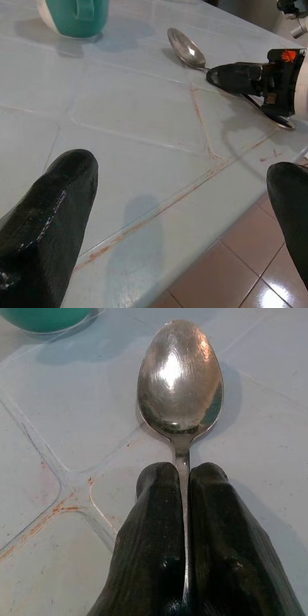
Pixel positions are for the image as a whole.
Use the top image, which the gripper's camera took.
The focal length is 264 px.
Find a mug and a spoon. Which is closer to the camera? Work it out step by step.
Mug: at (75, 12), depth ≈ 26.4 cm
Spoon: at (186, 49), depth ≈ 31.1 cm
Comparison: 26.4 < 31.1
Closer: mug
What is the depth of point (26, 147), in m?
0.168
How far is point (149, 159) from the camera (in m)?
0.187
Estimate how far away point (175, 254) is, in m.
0.141
